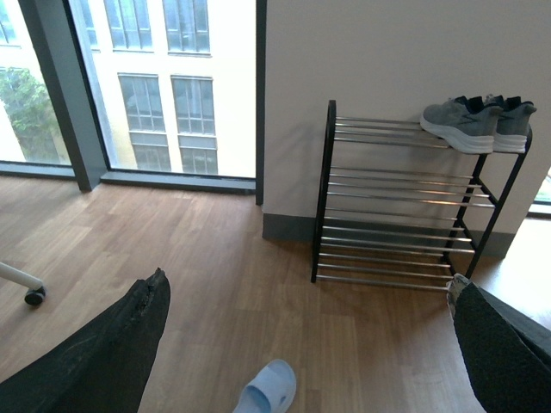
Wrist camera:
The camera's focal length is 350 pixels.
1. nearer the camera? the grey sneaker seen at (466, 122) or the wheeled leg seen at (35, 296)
the grey sneaker
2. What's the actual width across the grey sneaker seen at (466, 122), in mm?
173 mm
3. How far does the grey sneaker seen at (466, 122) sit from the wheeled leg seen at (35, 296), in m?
1.221 m
